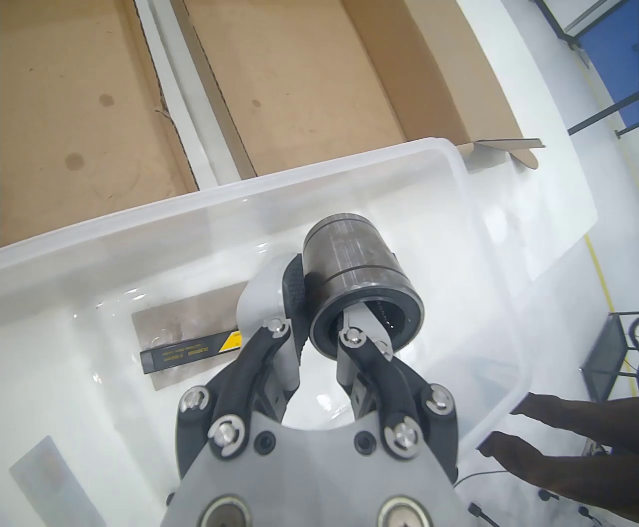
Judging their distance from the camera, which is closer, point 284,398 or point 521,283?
point 284,398

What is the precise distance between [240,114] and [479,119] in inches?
9.98

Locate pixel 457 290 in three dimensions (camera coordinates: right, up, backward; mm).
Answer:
(171, -20, -283)

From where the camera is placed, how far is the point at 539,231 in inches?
14.20

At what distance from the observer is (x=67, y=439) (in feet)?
0.480

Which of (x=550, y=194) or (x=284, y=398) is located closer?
(x=284, y=398)

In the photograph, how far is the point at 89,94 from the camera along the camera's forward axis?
0.172 m

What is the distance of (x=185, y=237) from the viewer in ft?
0.449

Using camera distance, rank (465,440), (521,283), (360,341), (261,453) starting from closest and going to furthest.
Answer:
(261,453) < (360,341) < (465,440) < (521,283)

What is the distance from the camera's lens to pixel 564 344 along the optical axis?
1.490 meters

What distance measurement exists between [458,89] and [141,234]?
0.317 meters

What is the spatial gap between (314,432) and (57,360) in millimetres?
201

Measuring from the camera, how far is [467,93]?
0.254 metres

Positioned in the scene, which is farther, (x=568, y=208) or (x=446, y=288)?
(x=568, y=208)

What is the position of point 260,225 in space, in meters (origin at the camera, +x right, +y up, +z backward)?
(-0.045, 0.039, -0.197)

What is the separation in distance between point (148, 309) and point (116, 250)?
0.280 ft

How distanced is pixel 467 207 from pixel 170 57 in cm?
28.3

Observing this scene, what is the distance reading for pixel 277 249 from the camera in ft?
0.701

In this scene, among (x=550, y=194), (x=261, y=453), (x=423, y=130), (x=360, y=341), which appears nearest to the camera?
(x=261, y=453)

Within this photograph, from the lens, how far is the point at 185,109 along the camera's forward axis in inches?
7.86

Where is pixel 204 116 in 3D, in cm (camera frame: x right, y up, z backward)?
(-9.8, 14.0, -20.5)

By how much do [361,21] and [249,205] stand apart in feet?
1.032

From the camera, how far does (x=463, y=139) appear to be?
8.97 inches
